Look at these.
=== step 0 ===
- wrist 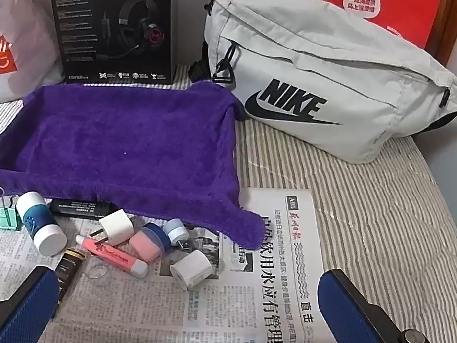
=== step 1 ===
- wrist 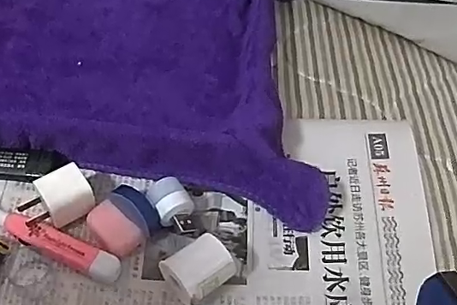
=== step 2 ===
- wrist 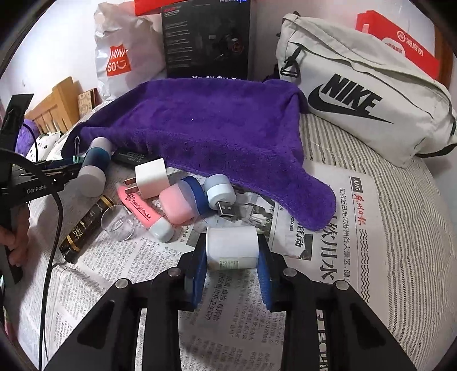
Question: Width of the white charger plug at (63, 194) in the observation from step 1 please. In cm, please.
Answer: Maybe 3.2cm.

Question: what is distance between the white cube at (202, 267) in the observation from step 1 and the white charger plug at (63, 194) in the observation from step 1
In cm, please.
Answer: It's about 9.2cm.

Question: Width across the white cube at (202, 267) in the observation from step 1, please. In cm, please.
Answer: Around 3.5cm across.

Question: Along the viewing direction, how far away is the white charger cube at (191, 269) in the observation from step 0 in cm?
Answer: Roughly 27.7cm from the viewpoint.

